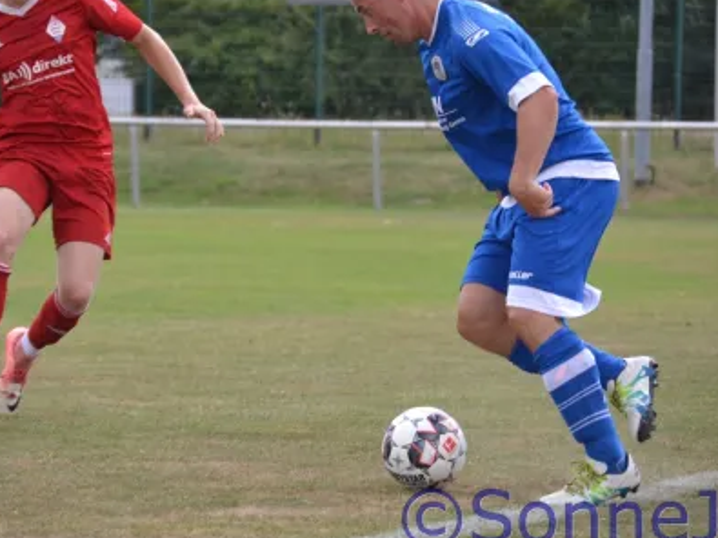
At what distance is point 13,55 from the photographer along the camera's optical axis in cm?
1374

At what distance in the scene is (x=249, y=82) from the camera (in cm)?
4674

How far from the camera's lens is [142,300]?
73.7ft

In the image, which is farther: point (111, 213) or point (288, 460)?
point (111, 213)

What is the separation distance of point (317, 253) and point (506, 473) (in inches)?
702

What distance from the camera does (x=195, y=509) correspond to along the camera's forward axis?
33.0ft

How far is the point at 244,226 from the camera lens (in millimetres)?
34575

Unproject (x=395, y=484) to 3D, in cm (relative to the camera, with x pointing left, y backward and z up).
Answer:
(-11, -1093, -67)

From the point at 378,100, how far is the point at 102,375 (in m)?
30.7

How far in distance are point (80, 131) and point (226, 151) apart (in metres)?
30.8

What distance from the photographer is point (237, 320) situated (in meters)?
20.4

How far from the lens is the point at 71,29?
45.7 ft

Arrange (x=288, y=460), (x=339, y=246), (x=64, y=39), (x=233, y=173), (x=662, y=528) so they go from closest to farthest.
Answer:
1. (x=662, y=528)
2. (x=288, y=460)
3. (x=64, y=39)
4. (x=339, y=246)
5. (x=233, y=173)

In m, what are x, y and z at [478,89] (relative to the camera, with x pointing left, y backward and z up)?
(-0.36, -10.57, 0.54)

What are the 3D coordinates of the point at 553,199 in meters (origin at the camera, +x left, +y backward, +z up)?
(-0.58, -10.43, 0.21)

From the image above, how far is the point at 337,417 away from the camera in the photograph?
1370cm

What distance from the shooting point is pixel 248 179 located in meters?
43.4

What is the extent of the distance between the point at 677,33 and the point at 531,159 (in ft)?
116

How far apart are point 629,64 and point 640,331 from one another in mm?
25970

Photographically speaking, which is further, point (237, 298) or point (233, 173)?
point (233, 173)

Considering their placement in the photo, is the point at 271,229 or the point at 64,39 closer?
the point at 64,39

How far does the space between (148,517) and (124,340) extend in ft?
29.1

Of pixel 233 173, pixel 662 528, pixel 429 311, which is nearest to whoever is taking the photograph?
pixel 662 528
